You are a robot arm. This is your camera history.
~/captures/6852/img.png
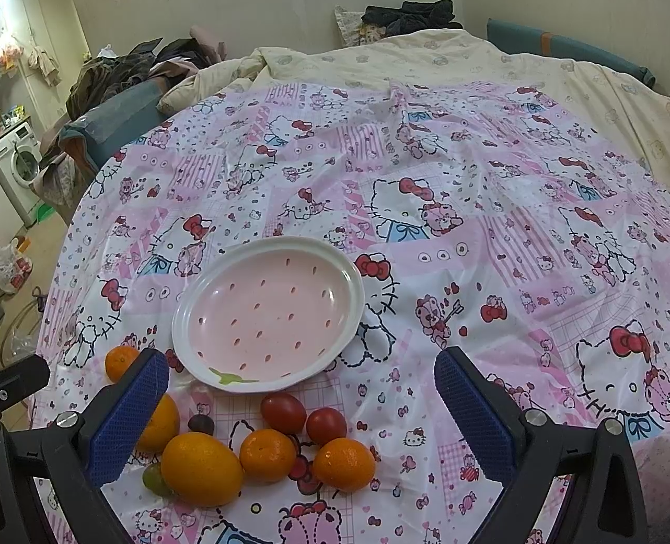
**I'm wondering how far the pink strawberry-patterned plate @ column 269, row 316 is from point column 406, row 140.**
They're about 35.9 centimetres apart.

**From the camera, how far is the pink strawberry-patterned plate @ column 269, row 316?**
Around 33.2 centimetres.

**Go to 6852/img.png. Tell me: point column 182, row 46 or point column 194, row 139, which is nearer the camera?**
Point column 194, row 139 is the nearer one.

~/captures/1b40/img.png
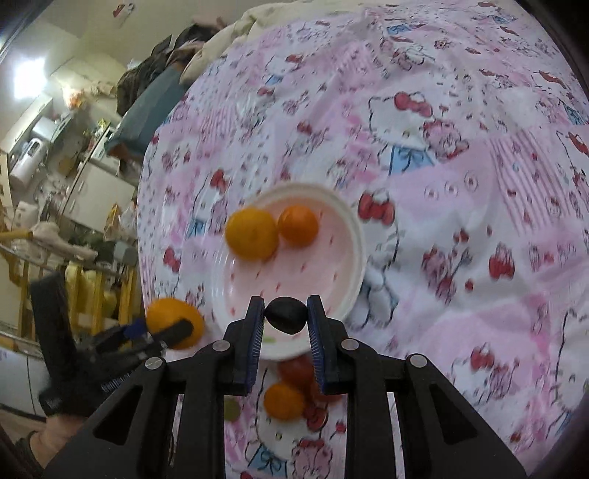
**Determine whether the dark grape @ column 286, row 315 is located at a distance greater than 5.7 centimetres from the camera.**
yes

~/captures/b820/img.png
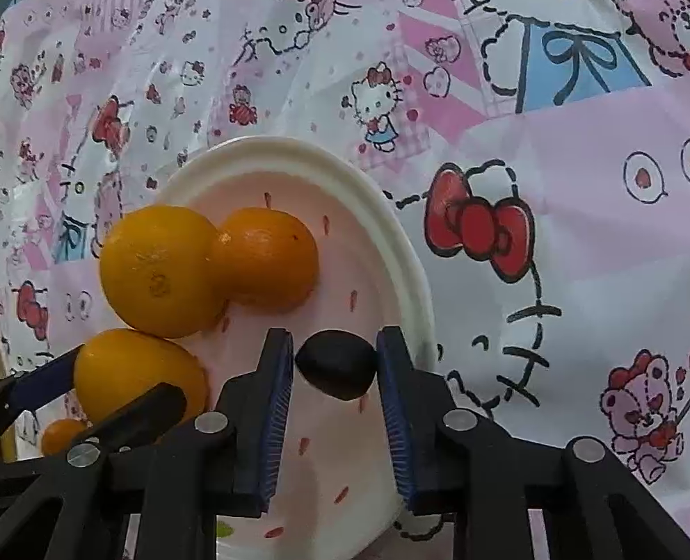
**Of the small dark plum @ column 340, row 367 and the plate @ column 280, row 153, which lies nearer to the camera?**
Pretty sure it's the small dark plum.

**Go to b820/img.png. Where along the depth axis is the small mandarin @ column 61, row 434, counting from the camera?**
Maybe 22.4 centimetres.

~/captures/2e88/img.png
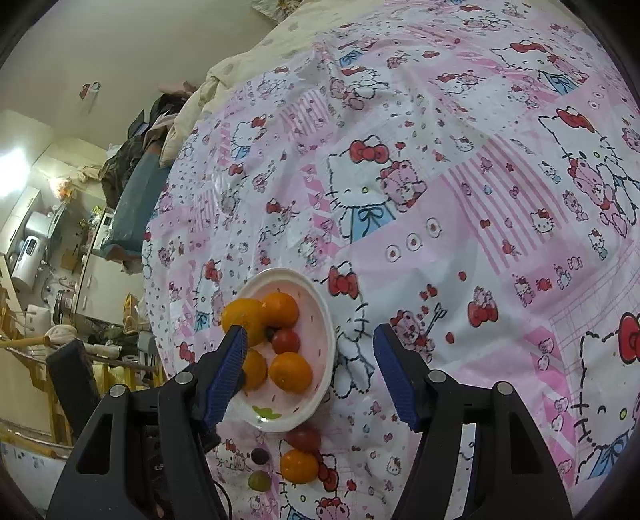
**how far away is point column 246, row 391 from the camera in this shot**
About 29.4 centimetres.

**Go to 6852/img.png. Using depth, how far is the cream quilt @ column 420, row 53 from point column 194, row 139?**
Around 93.7 centimetres, point to point.

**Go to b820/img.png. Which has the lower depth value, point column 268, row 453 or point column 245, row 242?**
Point column 268, row 453 is nearer.

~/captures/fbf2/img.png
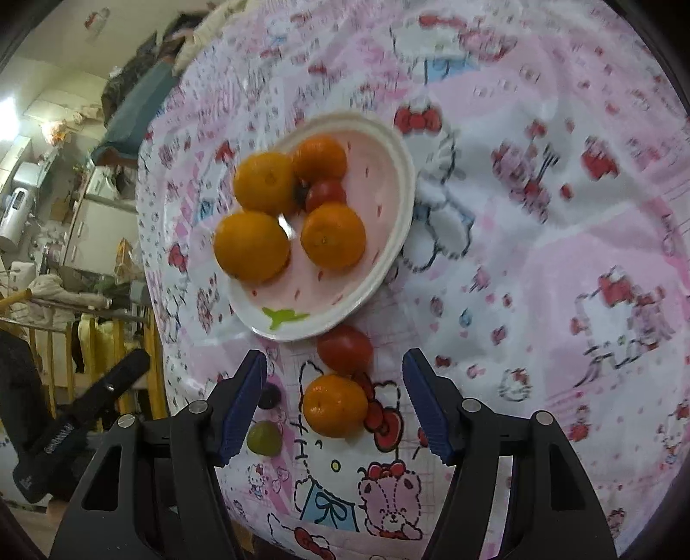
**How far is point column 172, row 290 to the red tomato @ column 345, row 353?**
Around 27.4 centimetres.

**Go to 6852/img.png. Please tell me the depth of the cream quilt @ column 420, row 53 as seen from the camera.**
100.4 centimetres from the camera.

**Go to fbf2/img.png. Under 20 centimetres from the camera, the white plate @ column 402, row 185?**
yes

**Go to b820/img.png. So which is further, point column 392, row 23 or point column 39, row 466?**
Point column 392, row 23 is further.

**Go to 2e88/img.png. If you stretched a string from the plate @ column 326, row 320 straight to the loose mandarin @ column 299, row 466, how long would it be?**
My estimate is 16.2 centimetres.

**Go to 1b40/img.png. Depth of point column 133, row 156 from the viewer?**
I'd estimate 44.6 centimetres.

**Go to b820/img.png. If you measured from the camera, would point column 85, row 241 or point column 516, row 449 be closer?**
That's point column 516, row 449.

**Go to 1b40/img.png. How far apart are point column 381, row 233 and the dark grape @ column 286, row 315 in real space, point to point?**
13.1 centimetres

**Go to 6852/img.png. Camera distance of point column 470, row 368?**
About 9.5 centimetres from the camera.

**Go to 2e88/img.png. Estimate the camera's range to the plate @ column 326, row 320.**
Roughly 23.3 centimetres.

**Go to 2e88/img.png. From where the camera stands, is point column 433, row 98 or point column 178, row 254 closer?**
point column 433, row 98

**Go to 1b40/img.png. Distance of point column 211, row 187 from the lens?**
Approximately 37.3 centimetres.

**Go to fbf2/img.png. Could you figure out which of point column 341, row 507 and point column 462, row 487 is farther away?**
I think point column 341, row 507.

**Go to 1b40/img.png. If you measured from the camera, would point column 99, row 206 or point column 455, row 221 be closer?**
Point column 455, row 221 is the nearer one.

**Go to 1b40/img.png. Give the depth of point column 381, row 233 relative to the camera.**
I'd estimate 19.8 centimetres.

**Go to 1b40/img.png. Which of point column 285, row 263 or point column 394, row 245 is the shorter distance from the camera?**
Point column 394, row 245.

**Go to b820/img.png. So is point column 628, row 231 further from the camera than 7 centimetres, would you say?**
yes

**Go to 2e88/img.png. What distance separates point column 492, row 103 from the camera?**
That's 16.1 centimetres.

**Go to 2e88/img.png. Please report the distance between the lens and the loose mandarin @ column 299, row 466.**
19.3 centimetres from the camera.

